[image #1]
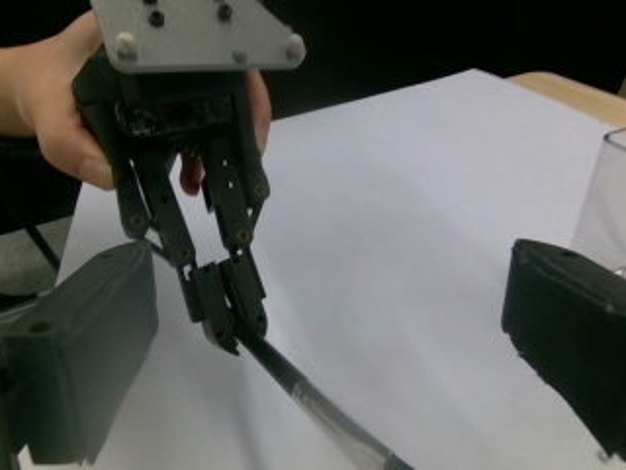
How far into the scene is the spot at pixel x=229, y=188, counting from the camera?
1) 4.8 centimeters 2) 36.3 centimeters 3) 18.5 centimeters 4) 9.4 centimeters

3

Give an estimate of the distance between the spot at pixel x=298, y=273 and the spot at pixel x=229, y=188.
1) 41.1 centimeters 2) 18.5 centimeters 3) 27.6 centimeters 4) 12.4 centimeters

4

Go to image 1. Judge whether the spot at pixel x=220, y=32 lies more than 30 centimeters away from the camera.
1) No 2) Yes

1

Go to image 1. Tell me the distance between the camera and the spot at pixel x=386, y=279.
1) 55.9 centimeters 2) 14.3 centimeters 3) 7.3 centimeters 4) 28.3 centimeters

4

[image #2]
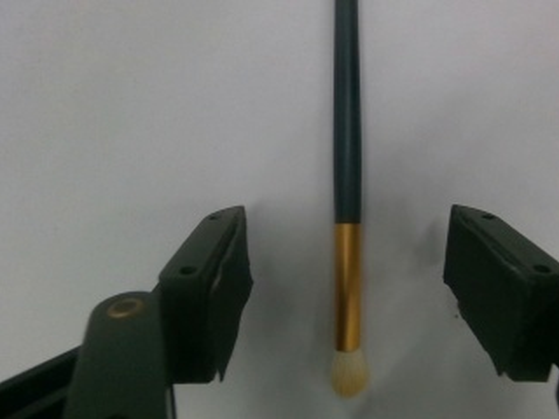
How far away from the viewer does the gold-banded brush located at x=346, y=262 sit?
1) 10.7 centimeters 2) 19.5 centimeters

1

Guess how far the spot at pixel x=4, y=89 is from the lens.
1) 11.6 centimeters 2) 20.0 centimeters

1

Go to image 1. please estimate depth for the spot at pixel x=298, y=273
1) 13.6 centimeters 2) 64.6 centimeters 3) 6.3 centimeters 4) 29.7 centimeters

4

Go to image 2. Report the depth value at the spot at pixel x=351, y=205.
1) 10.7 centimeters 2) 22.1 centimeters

1

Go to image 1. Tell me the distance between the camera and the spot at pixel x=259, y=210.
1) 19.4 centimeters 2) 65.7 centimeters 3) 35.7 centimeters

1

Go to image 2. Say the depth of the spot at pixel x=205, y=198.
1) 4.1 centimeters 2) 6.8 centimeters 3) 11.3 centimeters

3

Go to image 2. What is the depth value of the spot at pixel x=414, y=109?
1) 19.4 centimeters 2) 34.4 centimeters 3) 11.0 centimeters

3

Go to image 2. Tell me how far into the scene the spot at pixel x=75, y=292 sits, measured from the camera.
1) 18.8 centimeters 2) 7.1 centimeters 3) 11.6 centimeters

3

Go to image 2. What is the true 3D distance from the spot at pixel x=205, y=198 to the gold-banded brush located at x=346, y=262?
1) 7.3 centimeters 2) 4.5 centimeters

2

